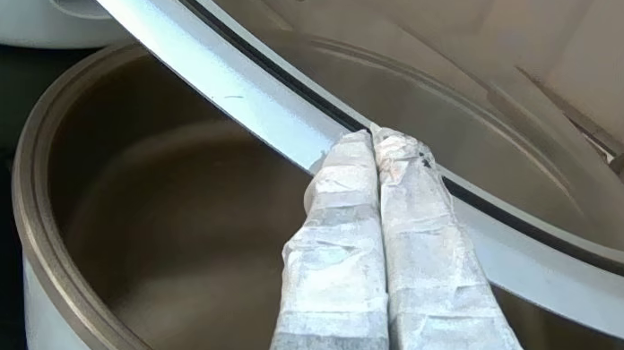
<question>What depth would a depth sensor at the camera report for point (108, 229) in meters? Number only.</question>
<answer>0.352</answer>
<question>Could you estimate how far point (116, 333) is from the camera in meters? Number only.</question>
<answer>0.199</answer>
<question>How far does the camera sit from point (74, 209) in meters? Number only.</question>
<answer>0.330</answer>
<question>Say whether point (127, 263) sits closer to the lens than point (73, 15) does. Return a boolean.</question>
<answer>True</answer>
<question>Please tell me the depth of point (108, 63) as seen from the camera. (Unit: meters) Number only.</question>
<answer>0.336</answer>
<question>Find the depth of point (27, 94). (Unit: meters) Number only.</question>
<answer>0.476</answer>
